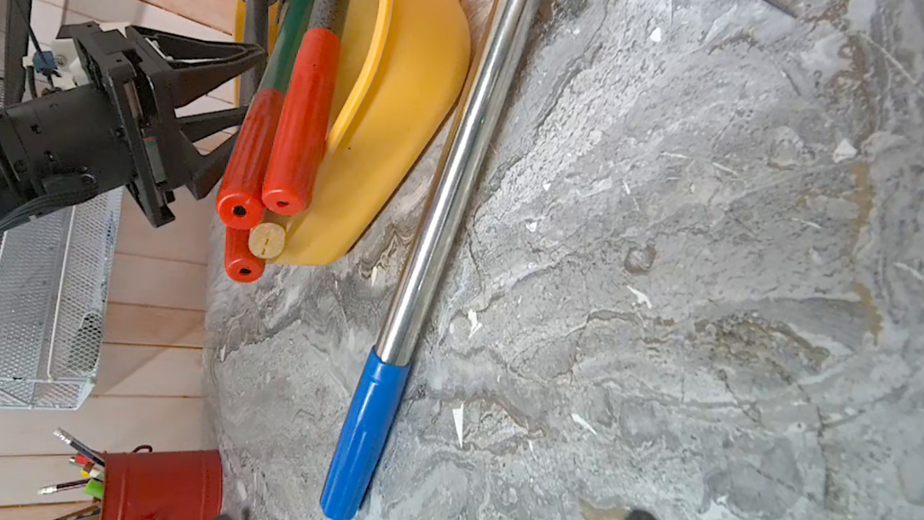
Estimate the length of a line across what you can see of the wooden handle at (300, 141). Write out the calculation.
Actual size ≈ 11.3 cm
Edges: (281, 214), (329, 31)
Size in pixels = √((329 − 281)² + (214 − 31)²) = 189 px
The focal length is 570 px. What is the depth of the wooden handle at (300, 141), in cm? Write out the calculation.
Distance from the camera = focal length × actual size / size in pixels = 570 × 11.3 / 189 = 34.1 cm
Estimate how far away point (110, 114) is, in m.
0.316
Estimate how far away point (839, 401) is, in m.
0.167
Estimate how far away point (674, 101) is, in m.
0.228
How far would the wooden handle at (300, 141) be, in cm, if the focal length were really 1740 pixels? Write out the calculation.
Distance from the camera = focal length × actual size / size in pixels = 1740 × 11.3 / 189 = 104.0 cm
